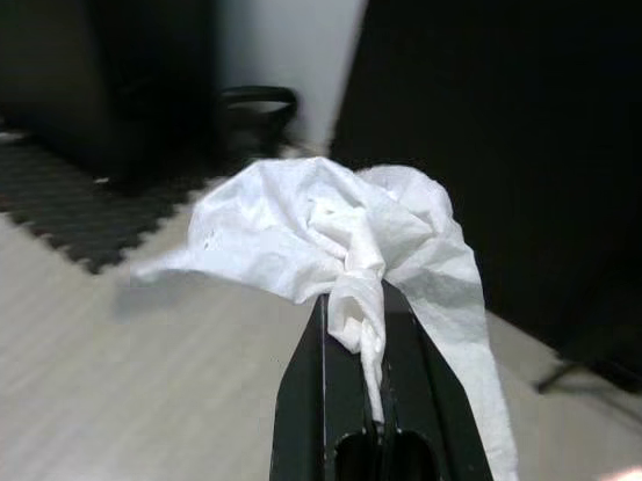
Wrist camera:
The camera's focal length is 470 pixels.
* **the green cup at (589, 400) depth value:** Not visible.
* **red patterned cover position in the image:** Not in view.
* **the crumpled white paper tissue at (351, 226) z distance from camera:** 4 in.
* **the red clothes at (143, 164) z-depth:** Can't see any red clothes.
